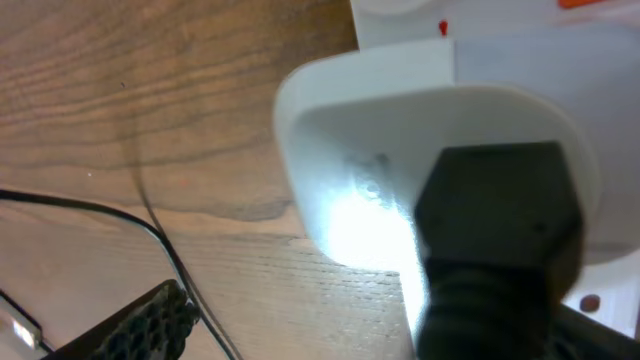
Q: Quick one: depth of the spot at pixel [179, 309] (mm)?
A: The spot at pixel [179, 309] sits about 85 mm away.
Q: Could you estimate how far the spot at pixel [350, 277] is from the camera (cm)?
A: Depth: 16.3 cm.
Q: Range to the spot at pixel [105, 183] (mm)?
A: Close to 213 mm.
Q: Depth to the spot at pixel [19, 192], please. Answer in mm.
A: Around 268 mm.
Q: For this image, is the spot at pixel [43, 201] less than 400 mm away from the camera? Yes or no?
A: Yes
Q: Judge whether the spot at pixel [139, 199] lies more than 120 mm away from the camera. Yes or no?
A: Yes
